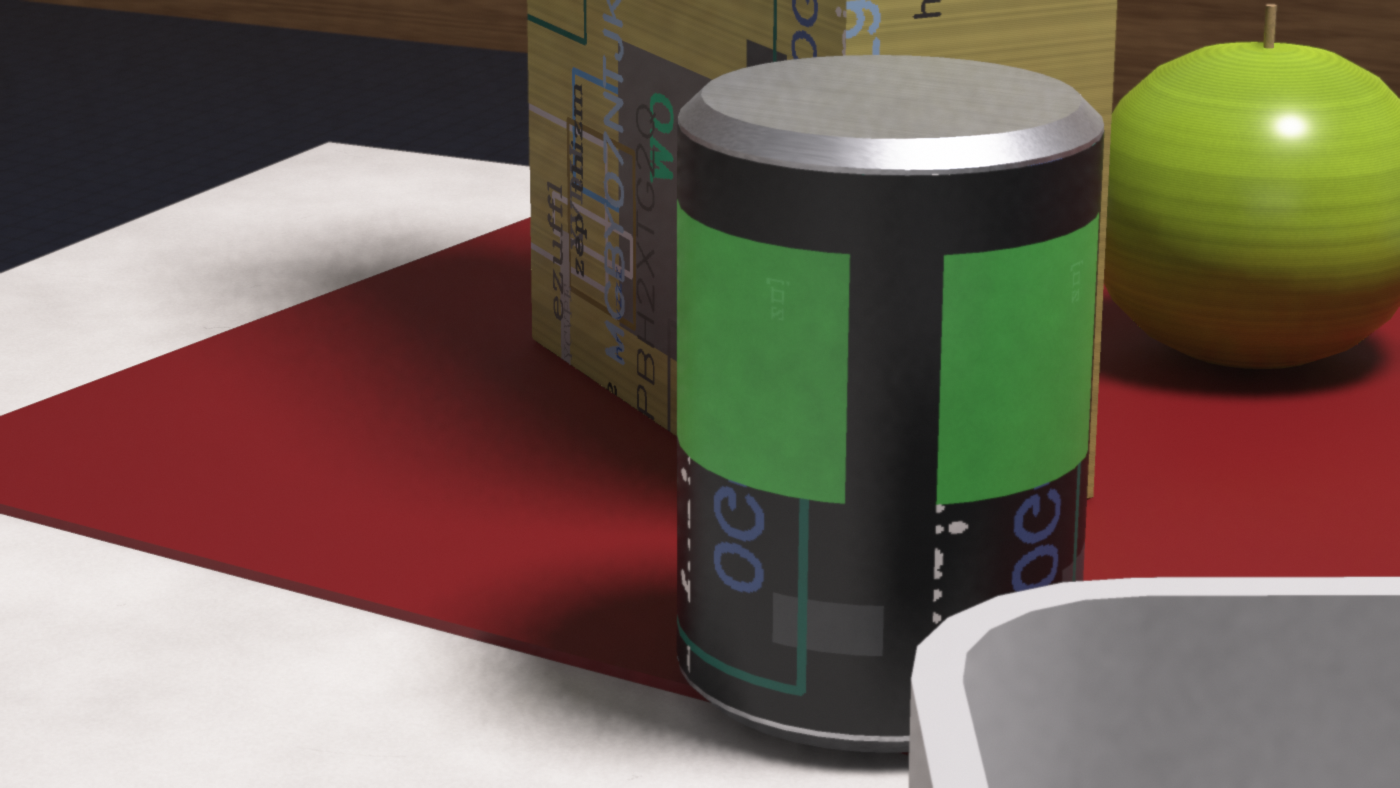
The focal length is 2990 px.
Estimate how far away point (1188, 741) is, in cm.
46.3
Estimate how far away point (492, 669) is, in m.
0.562
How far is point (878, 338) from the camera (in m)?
0.495
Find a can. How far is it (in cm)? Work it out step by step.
Pixel: (875, 373)
Endpoints: (891, 55), (891, 752)
Size in pixels = 752 - 55 = 697 px
True size ≈ 12.6 cm
Depth = focal length × true size / size in pixels = 2990 × 12.6 / 697 = 54.1 cm
